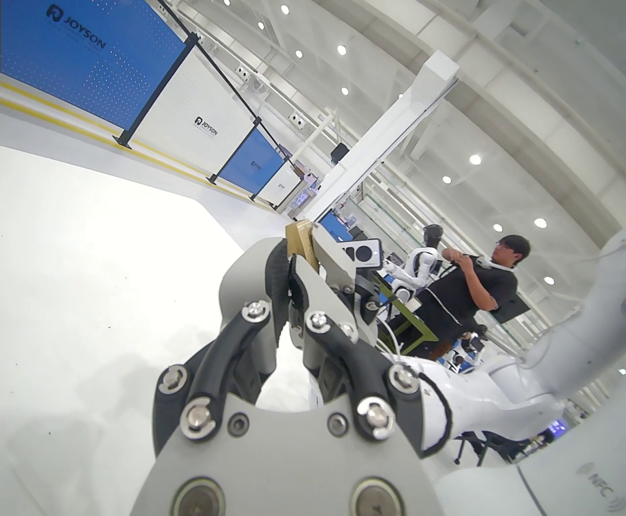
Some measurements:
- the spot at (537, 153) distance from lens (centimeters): 337
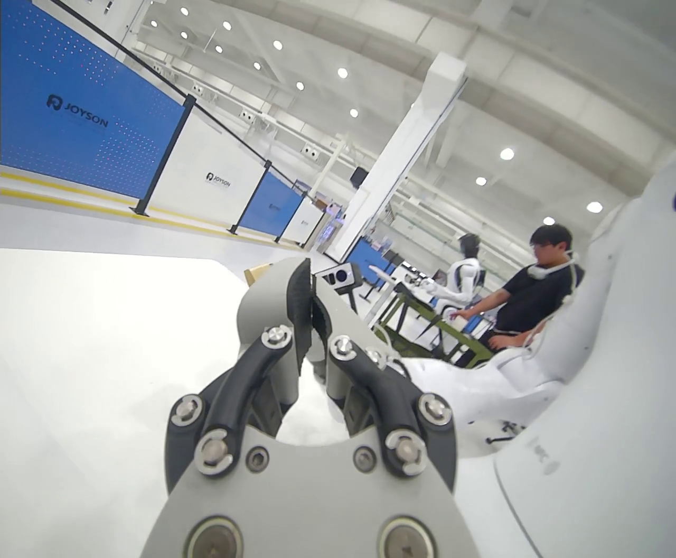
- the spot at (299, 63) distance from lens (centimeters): 524
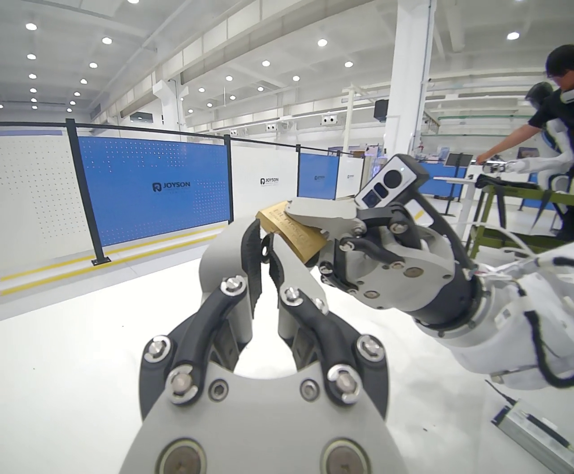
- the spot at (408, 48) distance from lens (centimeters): 334
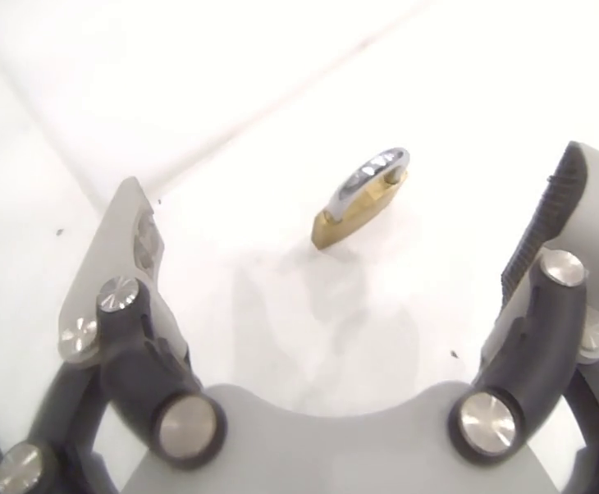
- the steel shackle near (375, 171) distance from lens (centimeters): 13
